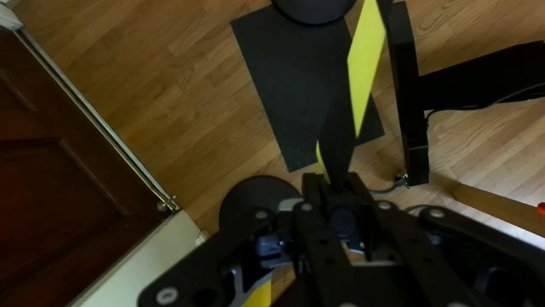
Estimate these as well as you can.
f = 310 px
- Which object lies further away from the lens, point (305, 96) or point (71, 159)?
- point (305, 96)
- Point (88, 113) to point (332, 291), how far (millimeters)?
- 1354mm
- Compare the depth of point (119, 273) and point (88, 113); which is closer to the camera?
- point (119, 273)
